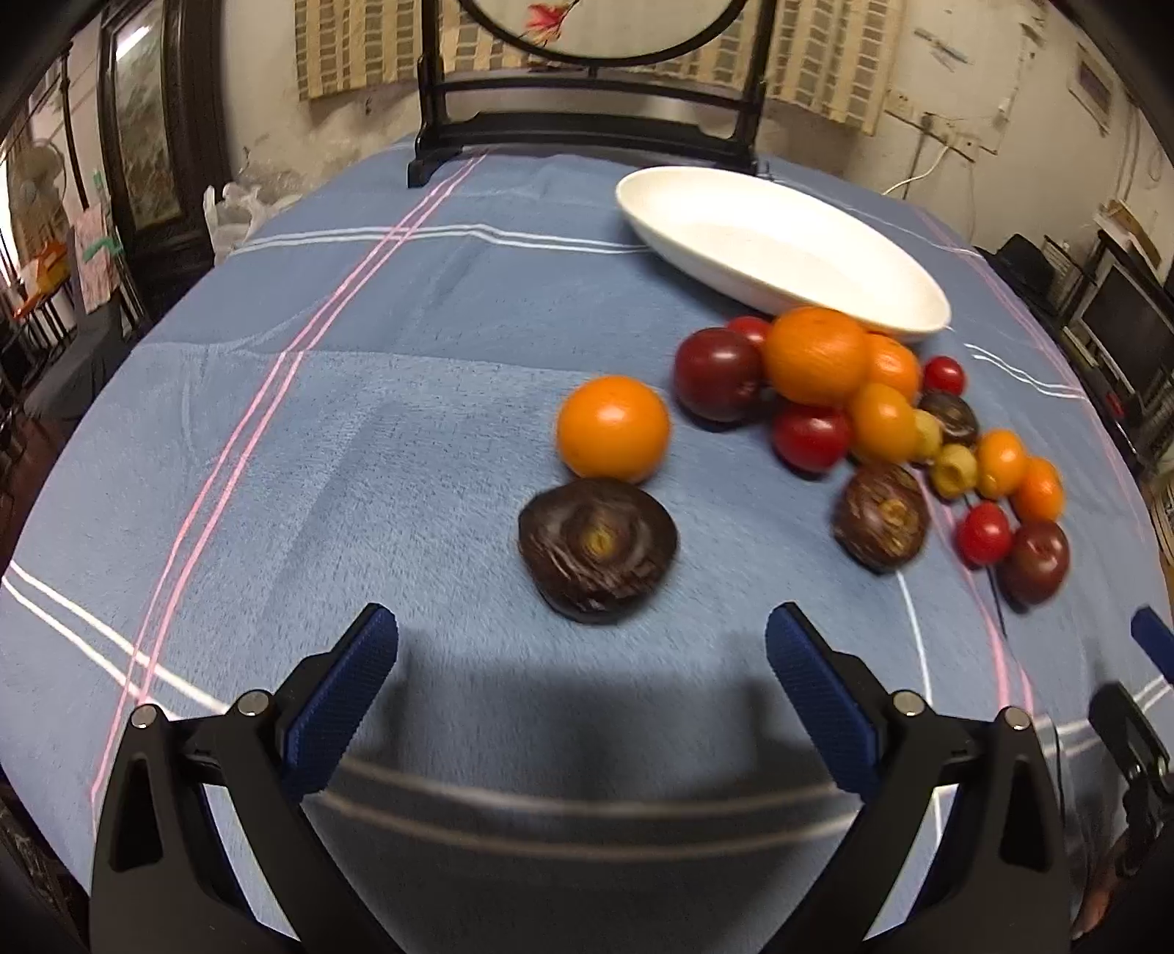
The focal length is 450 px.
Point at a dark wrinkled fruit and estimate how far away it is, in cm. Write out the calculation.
Pixel: (596, 544)
Edges: (533, 578), (666, 511)
Size in pixels = √((666 - 533)² + (578 - 511)²) = 149 px
Real size ≈ 4.3 cm
Distance = focal length · real size / size in pixels = 450 · 4.3 / 149 = 13.0 cm
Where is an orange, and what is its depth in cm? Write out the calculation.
Pixel: (613, 425)
Edges: (557, 421), (669, 434)
Size in pixels = √((669 - 557)² + (434 - 421)²) = 113 px
Real size ≈ 3.7 cm
Distance = focal length · real size / size in pixels = 450 · 3.7 / 113 = 14.7 cm
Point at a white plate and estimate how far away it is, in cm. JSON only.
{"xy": [764, 243], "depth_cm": 29.7}
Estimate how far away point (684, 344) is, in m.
0.172
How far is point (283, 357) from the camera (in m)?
0.196
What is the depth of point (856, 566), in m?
0.146
